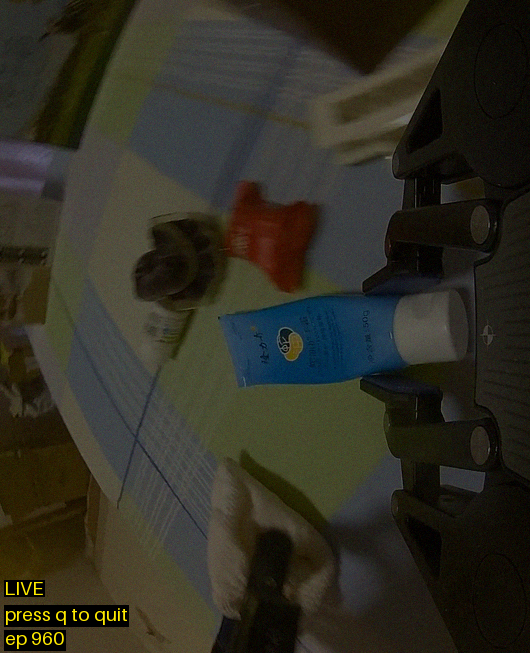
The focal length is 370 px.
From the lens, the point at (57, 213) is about 44.2 cm away.
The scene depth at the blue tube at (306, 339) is 15.2 cm.
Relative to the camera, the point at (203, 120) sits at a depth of 24.8 cm.
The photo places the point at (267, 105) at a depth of 20.7 cm.
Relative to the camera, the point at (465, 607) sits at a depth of 4.7 cm.
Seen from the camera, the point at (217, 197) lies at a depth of 23.7 cm.
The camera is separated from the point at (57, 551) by 114.5 cm.
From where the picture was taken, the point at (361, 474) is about 17.2 cm away.
